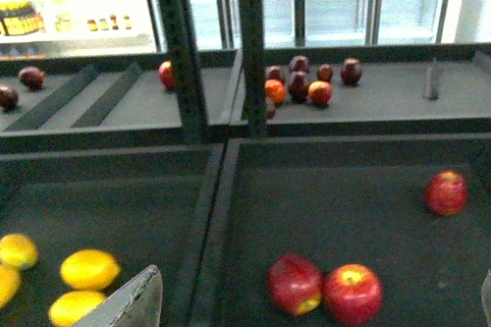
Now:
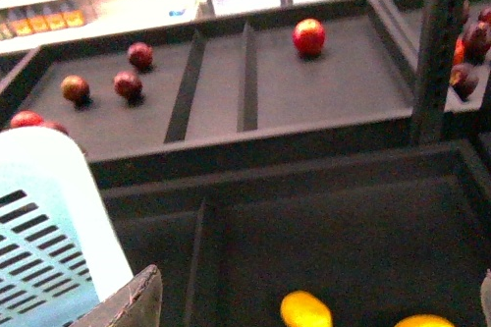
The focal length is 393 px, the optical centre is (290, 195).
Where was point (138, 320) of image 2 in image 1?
on the gripper
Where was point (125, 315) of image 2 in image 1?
on the gripper
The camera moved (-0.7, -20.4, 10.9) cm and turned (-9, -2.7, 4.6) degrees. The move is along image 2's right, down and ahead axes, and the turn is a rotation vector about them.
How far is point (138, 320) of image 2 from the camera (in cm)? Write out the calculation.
In image 1: it moves with the camera, so can't triangulate
Estimated depth ≈ 8.2 cm
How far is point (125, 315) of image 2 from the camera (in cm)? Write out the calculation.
In image 1: it moves with the camera, so can't triangulate
Estimated depth ≈ 7.9 cm
